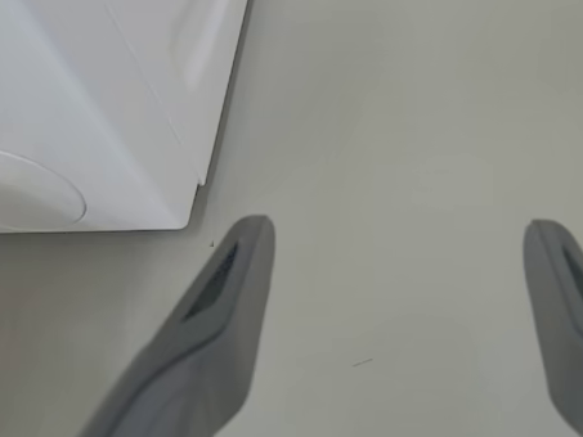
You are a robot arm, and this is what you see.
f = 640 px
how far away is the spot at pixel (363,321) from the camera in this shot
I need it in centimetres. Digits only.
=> 40
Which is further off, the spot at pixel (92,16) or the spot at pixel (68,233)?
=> spot at pixel (68,233)
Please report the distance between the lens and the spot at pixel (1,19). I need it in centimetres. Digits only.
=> 29
